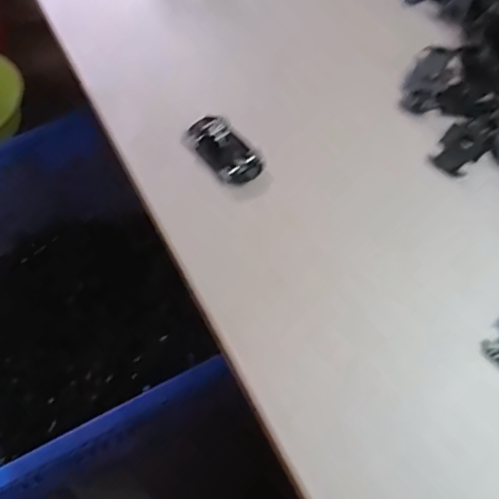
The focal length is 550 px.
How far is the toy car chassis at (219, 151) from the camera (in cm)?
40.0
